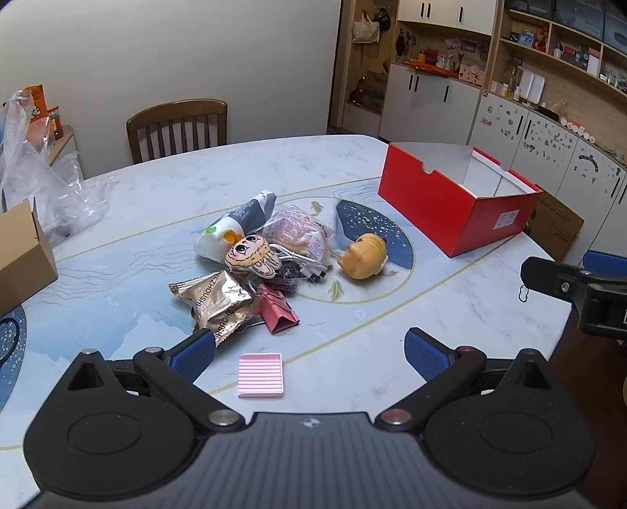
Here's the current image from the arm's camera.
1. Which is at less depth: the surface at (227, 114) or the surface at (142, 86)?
the surface at (142, 86)
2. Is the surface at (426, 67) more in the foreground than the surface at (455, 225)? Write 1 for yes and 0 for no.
0
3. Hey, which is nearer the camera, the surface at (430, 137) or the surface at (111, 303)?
the surface at (111, 303)
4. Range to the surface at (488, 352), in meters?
0.298m
